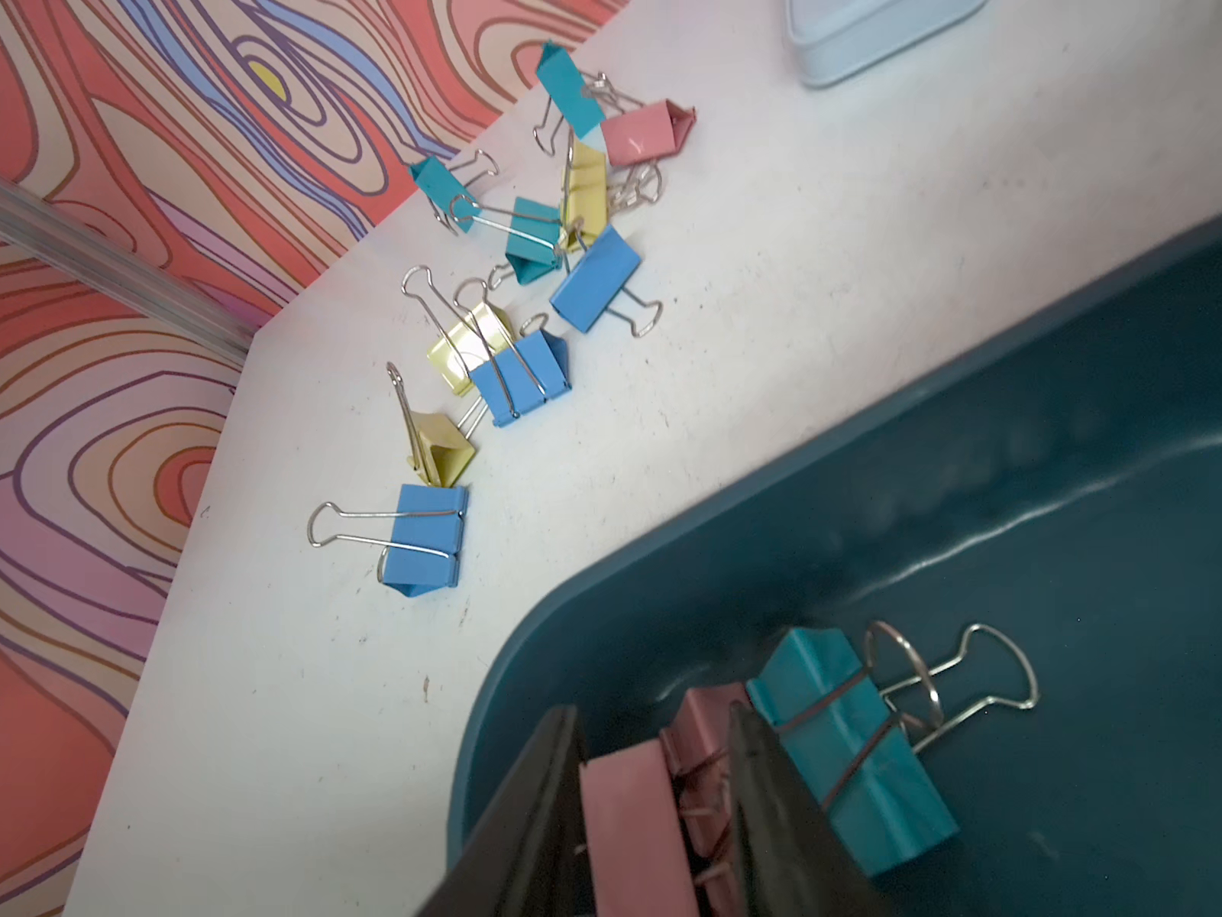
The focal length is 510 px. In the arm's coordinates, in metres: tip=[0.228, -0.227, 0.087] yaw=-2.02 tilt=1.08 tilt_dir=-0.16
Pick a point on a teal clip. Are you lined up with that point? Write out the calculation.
Teal clip: at (849, 746)
Spot straight below the gripper: (774, 755)
Gap right in the image ≈ 0.026 m
Gap up in the image ≈ 0.001 m
Image right, in the arm's axes = (cos(yaw), sin(yaw)) = (cos(-2.02), sin(-2.02)) = (-0.434, -0.901)
Image up, in the arm's axes = (-sin(yaw), cos(yaw)) = (0.901, -0.434)
Move = gap right × image right + gap up × image up = 0.026 × (-0.434, -0.901) + 0.001 × (0.901, -0.434) = (-0.010, -0.024) m
Goal = tip + move = (0.228, -0.227) + (-0.010, -0.024) = (0.218, -0.251) m
Length of the move = √((-0.010)² + (-0.024)²) = 0.026 m
Lined up (within 0.02 m)? 0.026 ≥ 0.02, so no
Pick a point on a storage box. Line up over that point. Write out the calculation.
Storage box: at (945, 446)
Spot straight below the gripper: (774, 755)
Gap right in the image ≈ 0.063 m
Gap up in the image ≈ 0.057 m
Image right, in the arm's axes = (cos(yaw), sin(yaw)) = (cos(-2.02), sin(-2.02)) = (-0.434, -0.901)
Image up, in the arm's axes = (-sin(yaw), cos(yaw)) = (0.901, -0.434)
Move = gap right × image right + gap up × image up = 0.063 × (-0.434, -0.901) + 0.057 × (0.901, -0.434) = (0.024, -0.082) m
Goal = tip + move = (0.228, -0.227) + (0.024, -0.082) = (0.252, -0.309) m
Length of the move = √(0.024² + (-0.082)²) = 0.085 m
Lined up to begin with (within 0.02 m)? 0.085 ≥ 0.02, so no
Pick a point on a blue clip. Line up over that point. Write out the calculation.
Blue clip: at (425, 534)
Spot straight below the gripper: (774, 755)
Gap right in the image ≈ -0.166 m
Gap up in the image ≈ 0.096 m
Image right, in the arm's axes = (cos(yaw), sin(yaw)) = (cos(-2.02), sin(-2.02)) = (-0.434, -0.901)
Image up, in the arm's axes = (-sin(yaw), cos(yaw)) = (0.901, -0.434)
Move = gap right × image right + gap up × image up = -0.166 × (-0.434, -0.901) + 0.096 × (0.901, -0.434) = (0.159, 0.108) m
Goal = tip + move = (0.228, -0.227) + (0.159, 0.108) = (0.387, -0.119) m
Length of the move = √(0.159² + 0.108²) = 0.192 m
Lined up to begin with (within 0.02 m)? 0.192 ≥ 0.02, so no
